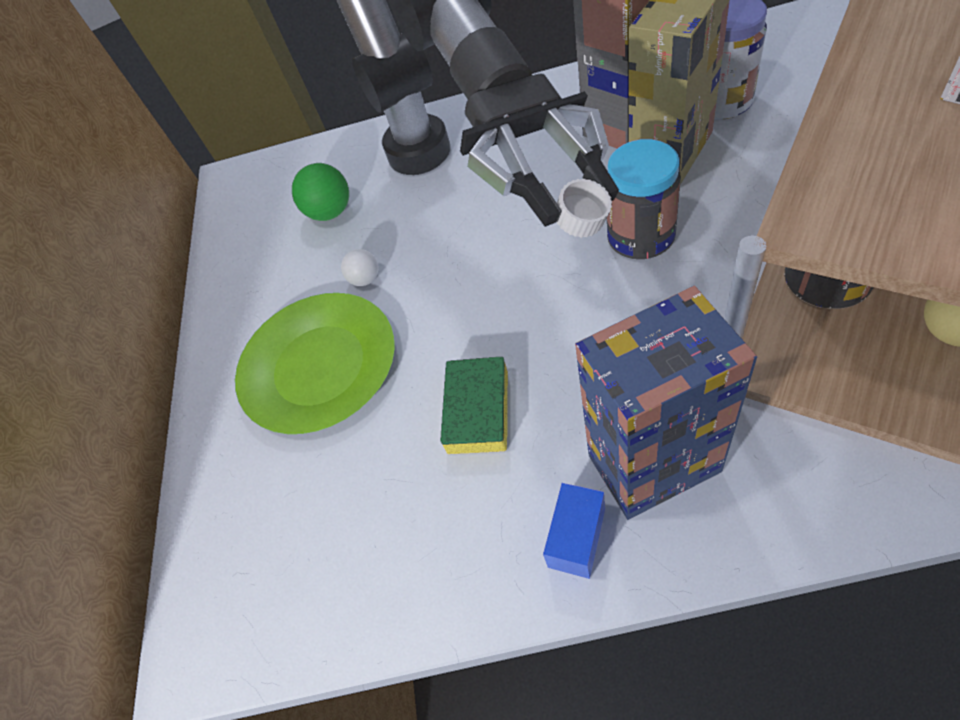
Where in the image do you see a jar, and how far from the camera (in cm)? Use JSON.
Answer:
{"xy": [644, 199], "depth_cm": 59.1}

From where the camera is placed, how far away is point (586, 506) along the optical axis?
0.496 metres

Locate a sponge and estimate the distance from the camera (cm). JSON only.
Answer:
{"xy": [475, 406], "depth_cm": 57.5}

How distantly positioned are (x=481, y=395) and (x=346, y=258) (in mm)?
228

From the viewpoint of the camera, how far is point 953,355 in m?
0.531

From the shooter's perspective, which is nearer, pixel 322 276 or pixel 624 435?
pixel 624 435

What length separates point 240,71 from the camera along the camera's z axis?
1.860m

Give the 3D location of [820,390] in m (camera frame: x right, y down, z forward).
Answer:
(0.282, 0.025, 0.536)

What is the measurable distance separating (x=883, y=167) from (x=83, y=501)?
0.659 m

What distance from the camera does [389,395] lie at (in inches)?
24.81

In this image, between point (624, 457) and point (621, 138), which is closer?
point (624, 457)

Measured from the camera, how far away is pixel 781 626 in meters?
1.287

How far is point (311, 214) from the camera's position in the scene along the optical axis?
75.0 centimetres

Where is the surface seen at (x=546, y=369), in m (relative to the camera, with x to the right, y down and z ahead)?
(0.063, 0.009, 0.613)

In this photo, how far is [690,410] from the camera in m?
0.404

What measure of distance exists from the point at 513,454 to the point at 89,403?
38.3 centimetres

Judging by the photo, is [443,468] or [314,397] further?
[314,397]

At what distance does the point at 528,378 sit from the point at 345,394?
0.179m

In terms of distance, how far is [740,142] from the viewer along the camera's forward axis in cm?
72.5
